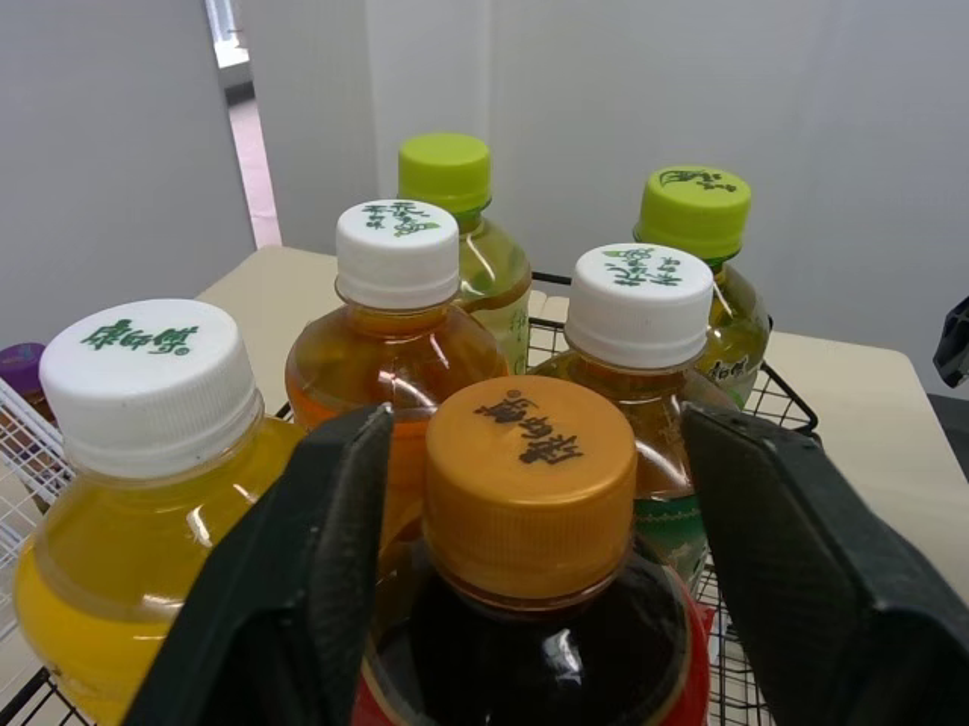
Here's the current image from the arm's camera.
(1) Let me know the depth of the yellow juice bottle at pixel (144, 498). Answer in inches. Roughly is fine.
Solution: The camera is 4 inches from the yellow juice bottle at pixel (144, 498).
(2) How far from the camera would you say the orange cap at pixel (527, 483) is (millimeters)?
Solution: 74 millimeters.
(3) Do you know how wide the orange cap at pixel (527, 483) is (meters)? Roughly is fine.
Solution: Approximately 0.03 meters.
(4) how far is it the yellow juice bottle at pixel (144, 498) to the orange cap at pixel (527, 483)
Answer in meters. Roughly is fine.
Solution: Just about 0.07 meters.
